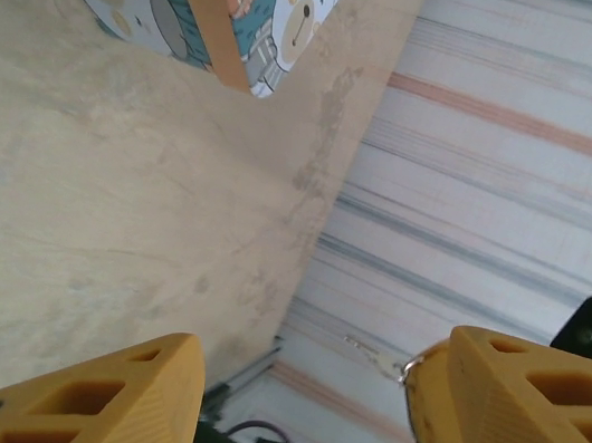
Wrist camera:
Prompt: depth from camera for the box at 230,0
Measure in mm.
Response: roughly 118 millimetres

Prompt: Tell me whether the box at 230,0 is left or right of the end effector.
Response: left

Prompt: Does the hand have to go higher or lower in its camera image to point at the box at 230,0?
Response: up

